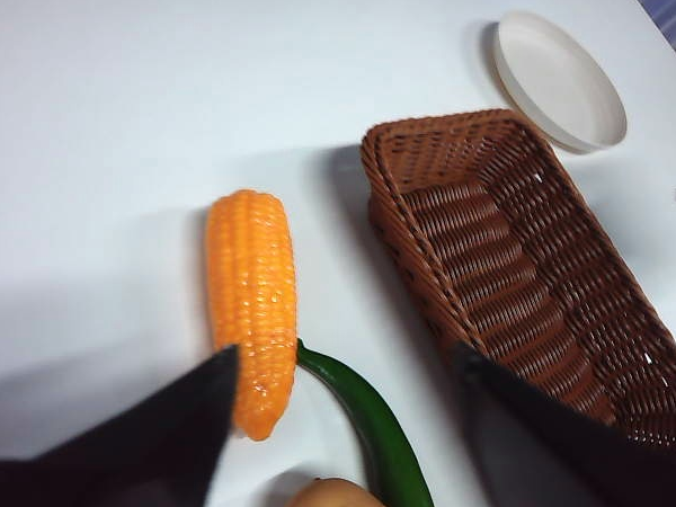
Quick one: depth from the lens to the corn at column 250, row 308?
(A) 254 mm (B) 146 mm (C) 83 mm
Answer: A
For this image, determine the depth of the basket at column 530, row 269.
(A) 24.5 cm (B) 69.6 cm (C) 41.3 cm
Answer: C
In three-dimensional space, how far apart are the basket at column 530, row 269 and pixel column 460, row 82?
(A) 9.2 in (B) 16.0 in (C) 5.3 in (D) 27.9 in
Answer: A
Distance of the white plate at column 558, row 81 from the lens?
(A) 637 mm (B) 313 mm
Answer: A
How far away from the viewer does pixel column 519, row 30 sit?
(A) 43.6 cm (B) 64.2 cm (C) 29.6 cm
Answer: B
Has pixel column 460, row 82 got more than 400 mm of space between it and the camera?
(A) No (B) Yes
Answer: B
